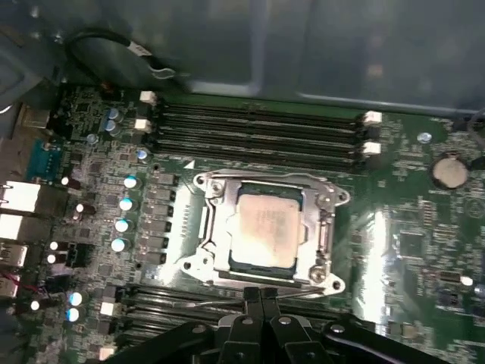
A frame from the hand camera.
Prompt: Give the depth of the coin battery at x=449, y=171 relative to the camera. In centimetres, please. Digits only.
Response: 19.0

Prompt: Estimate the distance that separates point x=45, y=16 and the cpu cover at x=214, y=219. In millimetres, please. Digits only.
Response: 144

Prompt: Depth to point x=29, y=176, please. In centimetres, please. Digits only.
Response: 19.9

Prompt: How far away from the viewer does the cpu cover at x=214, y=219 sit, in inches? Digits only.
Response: 7.6

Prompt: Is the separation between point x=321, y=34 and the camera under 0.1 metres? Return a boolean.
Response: false

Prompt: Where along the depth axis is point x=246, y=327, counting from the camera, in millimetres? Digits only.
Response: 106

